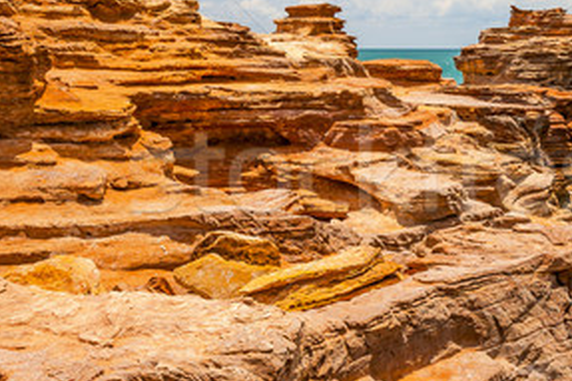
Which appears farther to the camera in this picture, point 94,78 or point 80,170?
point 94,78

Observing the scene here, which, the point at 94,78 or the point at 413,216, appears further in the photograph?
the point at 94,78

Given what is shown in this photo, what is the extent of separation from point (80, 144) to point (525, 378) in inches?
410

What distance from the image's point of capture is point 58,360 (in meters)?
7.21

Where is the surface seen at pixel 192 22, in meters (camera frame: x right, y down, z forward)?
(-3.66, -6.81, 27.14)

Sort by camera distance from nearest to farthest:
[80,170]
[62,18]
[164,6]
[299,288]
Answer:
[299,288] < [80,170] < [62,18] < [164,6]

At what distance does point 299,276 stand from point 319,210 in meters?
4.81

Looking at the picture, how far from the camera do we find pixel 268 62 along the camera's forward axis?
2046cm

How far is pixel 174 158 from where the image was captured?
1751cm

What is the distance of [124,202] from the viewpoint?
1408 centimetres

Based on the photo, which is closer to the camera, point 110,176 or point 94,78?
point 110,176

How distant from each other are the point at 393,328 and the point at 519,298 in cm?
278

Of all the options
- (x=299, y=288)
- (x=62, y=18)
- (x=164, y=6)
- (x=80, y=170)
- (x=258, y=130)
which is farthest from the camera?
(x=164, y=6)

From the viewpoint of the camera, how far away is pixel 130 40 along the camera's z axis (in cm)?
2202

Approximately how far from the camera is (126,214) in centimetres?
1336

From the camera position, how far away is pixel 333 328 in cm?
957

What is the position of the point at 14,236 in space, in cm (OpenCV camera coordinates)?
(-467, 79, 1253)

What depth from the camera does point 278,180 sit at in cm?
1721

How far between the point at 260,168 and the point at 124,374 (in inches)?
439

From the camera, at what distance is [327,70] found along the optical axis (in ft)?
72.5

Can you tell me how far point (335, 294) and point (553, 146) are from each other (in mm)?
23457

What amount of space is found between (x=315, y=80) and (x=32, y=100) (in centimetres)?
895

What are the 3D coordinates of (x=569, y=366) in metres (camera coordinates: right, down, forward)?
(5.19, 3.24, 11.25)
